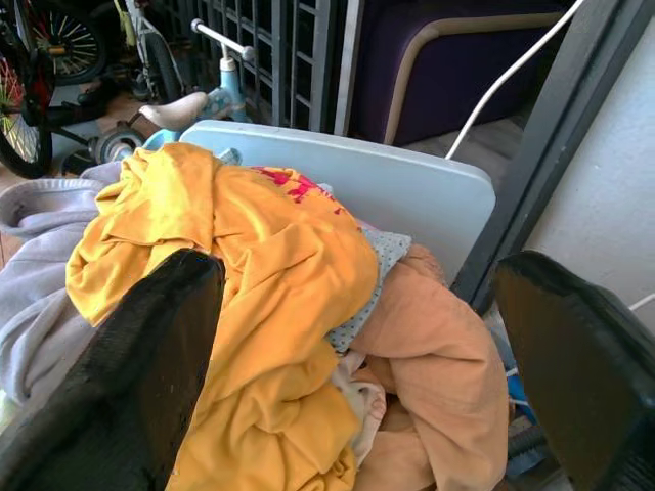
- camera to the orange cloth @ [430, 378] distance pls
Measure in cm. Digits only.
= 23.9
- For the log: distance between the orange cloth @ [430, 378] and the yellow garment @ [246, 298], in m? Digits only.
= 0.121
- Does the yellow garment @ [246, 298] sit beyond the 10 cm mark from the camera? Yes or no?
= yes
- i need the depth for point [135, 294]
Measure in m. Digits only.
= 0.074
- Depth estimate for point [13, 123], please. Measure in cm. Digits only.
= 105.2
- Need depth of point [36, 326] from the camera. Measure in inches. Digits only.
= 8.6
